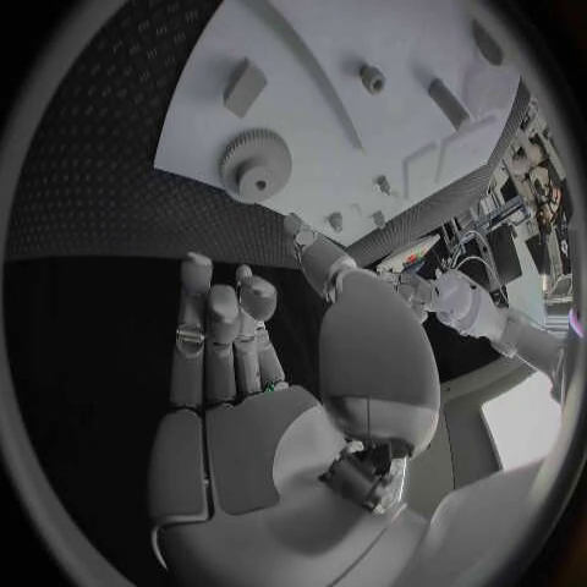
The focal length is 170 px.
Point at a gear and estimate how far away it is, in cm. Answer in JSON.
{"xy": [256, 165], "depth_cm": 10.3}
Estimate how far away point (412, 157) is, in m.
0.146
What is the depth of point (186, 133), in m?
0.077
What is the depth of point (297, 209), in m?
0.202
